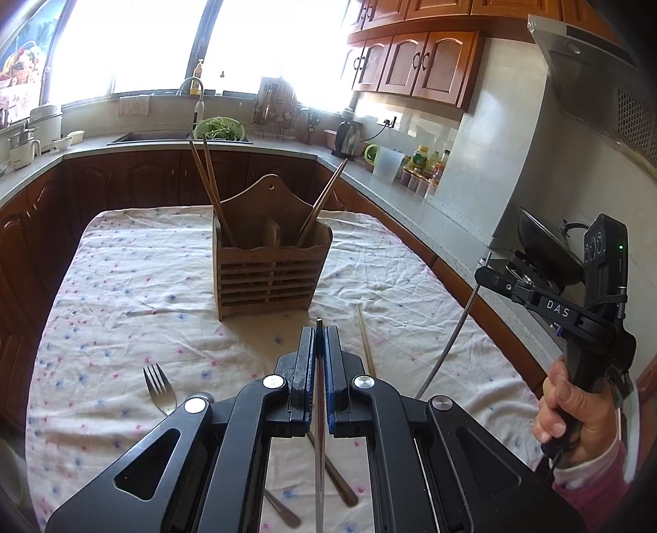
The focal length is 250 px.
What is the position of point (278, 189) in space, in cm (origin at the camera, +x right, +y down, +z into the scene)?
(-4.9, -10.5, 32.2)

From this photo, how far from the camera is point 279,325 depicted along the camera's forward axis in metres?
0.353

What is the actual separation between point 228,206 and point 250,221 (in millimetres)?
37

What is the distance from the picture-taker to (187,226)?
0.496 metres

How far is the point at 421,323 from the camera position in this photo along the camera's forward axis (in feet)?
1.408

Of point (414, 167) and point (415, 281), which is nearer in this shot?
point (415, 281)

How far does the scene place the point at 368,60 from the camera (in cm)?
118.9

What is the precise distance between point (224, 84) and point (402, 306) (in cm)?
181.9

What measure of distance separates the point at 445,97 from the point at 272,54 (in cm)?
136.0

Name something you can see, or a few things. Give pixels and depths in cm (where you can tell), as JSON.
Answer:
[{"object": "flowered tablecloth", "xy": [123, 287], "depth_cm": 31.6}, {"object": "thin metal chopstick", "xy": [319, 431]}, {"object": "fork", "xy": [160, 390], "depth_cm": 21.9}, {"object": "wooden utensil holder", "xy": [269, 279], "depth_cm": 32.4}]

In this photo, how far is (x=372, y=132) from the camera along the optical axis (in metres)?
1.673

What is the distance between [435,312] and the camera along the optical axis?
46.4 centimetres

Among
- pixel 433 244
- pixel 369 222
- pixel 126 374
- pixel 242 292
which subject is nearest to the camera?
pixel 126 374

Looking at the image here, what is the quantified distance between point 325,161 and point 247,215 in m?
1.021

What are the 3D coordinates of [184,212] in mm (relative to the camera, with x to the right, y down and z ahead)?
(-302, -129, 517)

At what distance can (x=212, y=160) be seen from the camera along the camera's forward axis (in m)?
1.100

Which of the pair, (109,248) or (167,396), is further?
(109,248)

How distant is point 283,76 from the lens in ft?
4.920
